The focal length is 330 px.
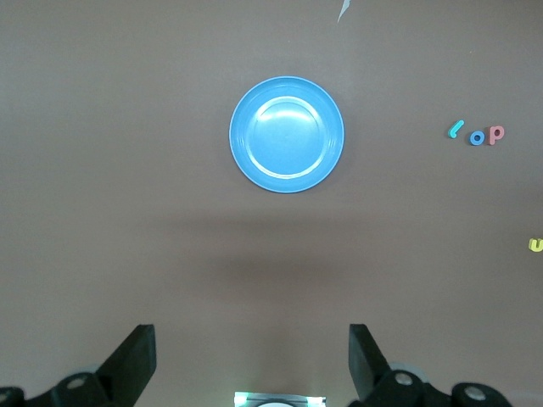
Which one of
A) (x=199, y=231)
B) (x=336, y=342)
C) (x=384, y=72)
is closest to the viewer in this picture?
(x=384, y=72)

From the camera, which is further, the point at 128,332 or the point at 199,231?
the point at 128,332

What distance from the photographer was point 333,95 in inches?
22.68

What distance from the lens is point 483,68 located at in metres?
0.564

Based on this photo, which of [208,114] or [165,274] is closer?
[208,114]

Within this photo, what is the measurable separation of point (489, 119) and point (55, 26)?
774 mm

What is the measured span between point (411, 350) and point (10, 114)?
0.892 metres

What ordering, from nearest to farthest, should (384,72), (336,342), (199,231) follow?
(384,72), (199,231), (336,342)

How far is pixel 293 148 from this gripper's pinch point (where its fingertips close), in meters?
0.455

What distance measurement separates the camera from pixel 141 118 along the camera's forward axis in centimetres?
58.7

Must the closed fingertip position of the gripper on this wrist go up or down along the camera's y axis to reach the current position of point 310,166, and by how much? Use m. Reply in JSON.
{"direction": "up", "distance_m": 0.135}

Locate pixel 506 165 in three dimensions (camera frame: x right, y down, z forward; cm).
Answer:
(42.6, -7.6, 59.7)

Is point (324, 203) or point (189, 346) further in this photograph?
point (189, 346)

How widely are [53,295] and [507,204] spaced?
903 millimetres

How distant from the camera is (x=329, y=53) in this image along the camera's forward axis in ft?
1.845

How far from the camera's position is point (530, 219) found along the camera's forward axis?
2.020ft

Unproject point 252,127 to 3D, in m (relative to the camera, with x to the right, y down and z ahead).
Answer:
(-0.038, -0.140, 0.577)

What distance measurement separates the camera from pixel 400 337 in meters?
0.665

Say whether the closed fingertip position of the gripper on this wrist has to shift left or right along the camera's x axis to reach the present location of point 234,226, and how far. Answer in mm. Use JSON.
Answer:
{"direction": "left", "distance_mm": 65}

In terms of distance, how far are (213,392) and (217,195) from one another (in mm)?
425

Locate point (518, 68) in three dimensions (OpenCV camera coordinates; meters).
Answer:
(0.423, -0.240, 0.564)

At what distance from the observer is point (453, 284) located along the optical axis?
64.1cm

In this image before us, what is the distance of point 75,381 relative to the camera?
0.335ft

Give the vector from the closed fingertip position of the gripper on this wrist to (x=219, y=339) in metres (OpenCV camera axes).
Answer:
(-0.102, 0.208, 0.505)

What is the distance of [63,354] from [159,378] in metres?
0.207

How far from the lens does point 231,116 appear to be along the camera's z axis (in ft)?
1.919

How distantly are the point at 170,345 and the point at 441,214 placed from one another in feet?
1.957
